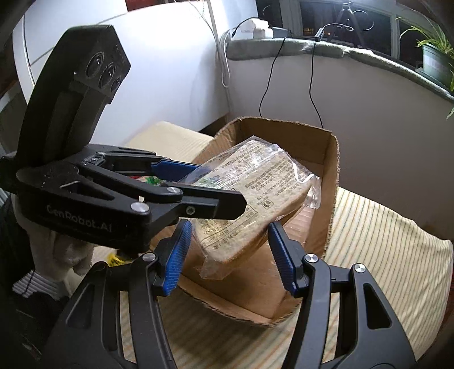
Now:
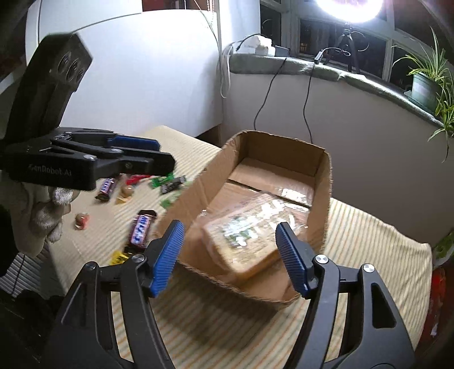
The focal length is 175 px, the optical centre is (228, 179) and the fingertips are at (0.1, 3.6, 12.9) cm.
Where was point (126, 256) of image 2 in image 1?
[118, 259]
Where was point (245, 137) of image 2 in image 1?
[241, 125]
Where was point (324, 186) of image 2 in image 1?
[331, 176]
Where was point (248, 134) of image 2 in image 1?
[243, 122]
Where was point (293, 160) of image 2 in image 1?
[297, 146]
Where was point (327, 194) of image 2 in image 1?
[335, 186]
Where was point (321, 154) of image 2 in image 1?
[328, 138]
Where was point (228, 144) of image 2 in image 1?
[220, 134]
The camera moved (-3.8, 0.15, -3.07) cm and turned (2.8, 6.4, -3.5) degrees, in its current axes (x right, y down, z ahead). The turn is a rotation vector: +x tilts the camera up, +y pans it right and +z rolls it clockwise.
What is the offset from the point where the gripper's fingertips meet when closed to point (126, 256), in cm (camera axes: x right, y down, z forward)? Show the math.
In image 1: (118, 259)
Lens distortion: too large to triangulate
Estimated depth ≈ 20.3 cm
Right of the camera ≈ -14.7 cm
Down from the camera ≈ 11.2 cm
From the fingertips = (right, down, depth) − fingertips = (-14.7, 11.2, 20.3) − (0.1, 3.6, 12.9) = (-14.8, 7.6, 7.4) cm
If I closed now, would that point be between the fingertips? no
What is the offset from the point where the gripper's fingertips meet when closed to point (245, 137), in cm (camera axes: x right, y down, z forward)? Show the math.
In image 1: (241, 125)
Lens distortion: small
With the camera's turn undone = (241, 125) rotated by (-2.8, -6.4, 3.5) degrees = (224, 135)
Shift in x = 224 − 245 = -21 px
Pixels from centre = 224 − 228 = -4 px
Depth = (focal length × move right − pixels from centre × move ahead) / shift = (175 × (-3.8) − (-4) × (-3.07)) / (-21) = (-665 − 12.28) / (-21) = -677.28 / (-21) = 32.3 cm
Right of the camera = (x − centre x) × depth / focal length = (245 − 228) × 32.3 / 175 = 3.1 cm
Down from the camera = (y − centre y) × depth / focal length = (137 − 179) × 32.3 / 175 = -7.8 cm
From the fingertips = (right, down, depth) − fingertips = (3.1, -7.8, 32.3) − (0.1, 3.6, 12.9) = (3.0, -11.4, 19.4) cm
If I closed now, would that point be between the fingertips? no
